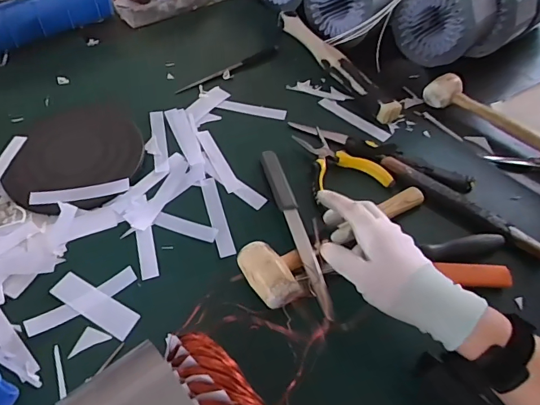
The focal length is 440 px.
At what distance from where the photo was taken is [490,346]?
15.00 inches

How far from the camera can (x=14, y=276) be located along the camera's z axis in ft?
1.68

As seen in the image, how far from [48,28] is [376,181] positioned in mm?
658

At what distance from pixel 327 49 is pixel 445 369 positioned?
23.18 inches

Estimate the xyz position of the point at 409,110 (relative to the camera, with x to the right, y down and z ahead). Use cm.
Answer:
(24.4, -16.1, 77.8)

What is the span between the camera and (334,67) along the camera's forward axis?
79.6 cm

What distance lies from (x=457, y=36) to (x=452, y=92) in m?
0.12

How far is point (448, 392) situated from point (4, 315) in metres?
0.48

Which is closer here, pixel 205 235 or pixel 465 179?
pixel 205 235

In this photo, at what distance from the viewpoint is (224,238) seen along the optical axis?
56.2 centimetres

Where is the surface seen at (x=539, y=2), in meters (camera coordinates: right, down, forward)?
(0.515, -0.384, 0.864)

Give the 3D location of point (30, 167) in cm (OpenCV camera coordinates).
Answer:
(-34.3, -5.0, 60.8)

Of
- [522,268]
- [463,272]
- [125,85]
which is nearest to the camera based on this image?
[463,272]

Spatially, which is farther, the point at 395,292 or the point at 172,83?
the point at 172,83

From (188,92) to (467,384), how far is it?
1.914ft

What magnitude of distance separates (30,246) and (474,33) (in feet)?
2.69

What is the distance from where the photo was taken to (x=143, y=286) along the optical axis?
0.52 meters

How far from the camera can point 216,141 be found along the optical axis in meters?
0.68

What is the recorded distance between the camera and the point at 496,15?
2.717 ft

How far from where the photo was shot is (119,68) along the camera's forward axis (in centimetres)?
78.1

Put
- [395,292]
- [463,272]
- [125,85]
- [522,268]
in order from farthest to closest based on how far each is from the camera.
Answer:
[125,85] → [522,268] → [463,272] → [395,292]

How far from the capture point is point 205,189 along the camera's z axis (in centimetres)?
60.7

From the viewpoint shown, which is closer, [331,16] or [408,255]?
[408,255]
